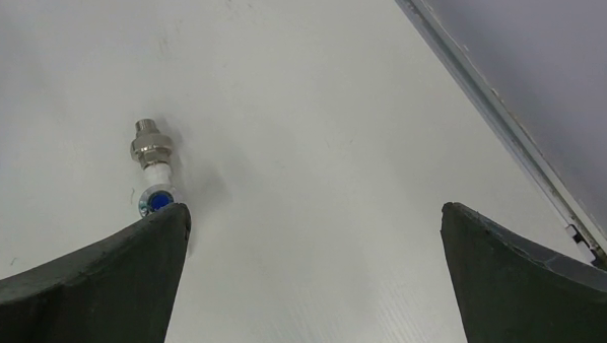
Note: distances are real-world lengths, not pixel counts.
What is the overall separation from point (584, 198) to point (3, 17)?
2.281ft

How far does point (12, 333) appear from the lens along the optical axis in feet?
0.22

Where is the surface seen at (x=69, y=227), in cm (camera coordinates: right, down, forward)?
(-24.4, 5.9, 46.6)

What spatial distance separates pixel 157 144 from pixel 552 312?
0.42 m

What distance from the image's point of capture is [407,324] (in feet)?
1.36

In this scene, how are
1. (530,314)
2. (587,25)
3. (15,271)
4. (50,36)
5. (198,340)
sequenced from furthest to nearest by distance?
(50,36), (15,271), (198,340), (587,25), (530,314)

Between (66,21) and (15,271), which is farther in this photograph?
(66,21)

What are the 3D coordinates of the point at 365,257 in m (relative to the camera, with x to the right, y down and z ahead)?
(0.062, 0.085, 0.434)

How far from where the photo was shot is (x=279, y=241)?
0.45m

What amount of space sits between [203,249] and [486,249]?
0.38m

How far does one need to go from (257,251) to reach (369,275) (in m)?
0.11

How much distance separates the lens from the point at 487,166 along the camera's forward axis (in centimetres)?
44.8

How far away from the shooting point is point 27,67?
0.52 metres

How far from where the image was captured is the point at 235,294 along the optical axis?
0.43 meters

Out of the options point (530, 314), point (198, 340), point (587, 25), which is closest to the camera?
point (530, 314)

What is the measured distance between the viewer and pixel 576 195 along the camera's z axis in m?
0.43

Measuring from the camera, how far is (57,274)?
0.09 m

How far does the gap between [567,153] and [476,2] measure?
0.596ft

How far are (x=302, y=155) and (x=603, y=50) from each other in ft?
0.93

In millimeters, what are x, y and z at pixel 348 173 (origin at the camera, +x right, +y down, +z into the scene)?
(48, 1, 458)

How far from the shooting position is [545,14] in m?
0.37

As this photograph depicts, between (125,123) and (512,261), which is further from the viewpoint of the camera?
(125,123)

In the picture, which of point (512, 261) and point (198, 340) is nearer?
point (512, 261)
